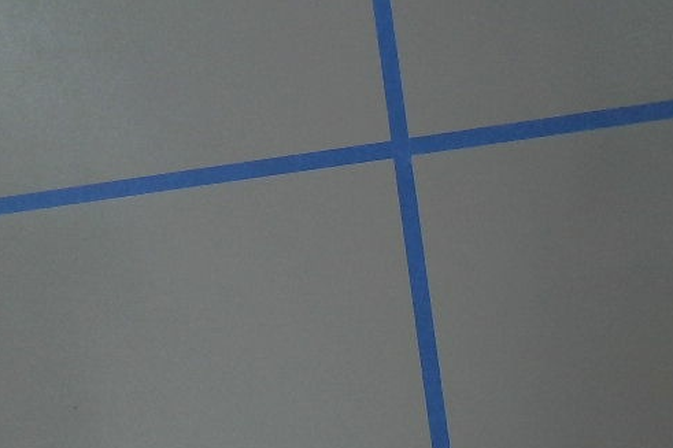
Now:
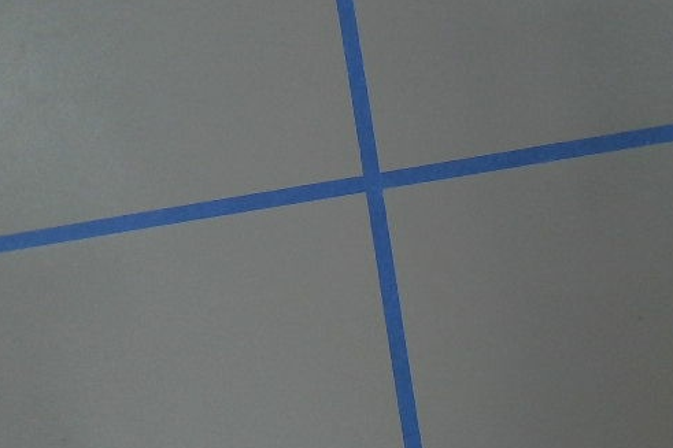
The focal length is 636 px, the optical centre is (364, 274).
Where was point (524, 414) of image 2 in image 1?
[554, 393]
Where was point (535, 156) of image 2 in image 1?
[572, 124]
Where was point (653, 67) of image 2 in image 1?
out of view
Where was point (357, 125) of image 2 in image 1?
[385, 87]
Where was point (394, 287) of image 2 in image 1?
[420, 258]
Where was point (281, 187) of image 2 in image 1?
[305, 150]
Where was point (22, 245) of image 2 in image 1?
[32, 207]
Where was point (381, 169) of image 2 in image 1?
[410, 134]
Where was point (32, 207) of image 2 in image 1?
[42, 167]
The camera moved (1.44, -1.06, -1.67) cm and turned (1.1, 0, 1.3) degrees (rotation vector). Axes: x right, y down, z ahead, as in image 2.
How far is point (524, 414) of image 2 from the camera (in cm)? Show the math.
Same point in image 1: (554, 393)
Lens distortion: small
Corrected for the turn = (554, 393) rotated by (-1.1, 0, -1.3) degrees = (558, 401)
Shift in x = 558 - 524 = 34 px
Pixels from centre = 558 - 364 = 194 px
Depth = (focal length * move right - pixels from centre * move ahead) / shift = (636 * 1.44 - 194 * (-1.67)) / 34 = (915.84 - (-323.98)) / 34 = 1239.82 / 34 = 36.5 cm
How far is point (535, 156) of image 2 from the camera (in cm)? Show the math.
Same point in image 1: (572, 124)
Lens distortion: small
Corrected for the turn = (572, 124) rotated by (-1.1, 0, -1.3) degrees = (568, 132)
Shift in x = 568 - 535 = 33 px
Pixels from centre = 568 - 364 = 204 px
Depth = (focal length * move right - pixels from centre * move ahead) / shift = (636 * 1.44 - 204 * (-1.67)) / 33 = (915.84 - (-340.68)) / 33 = 1256.52 / 33 = 38.1 cm
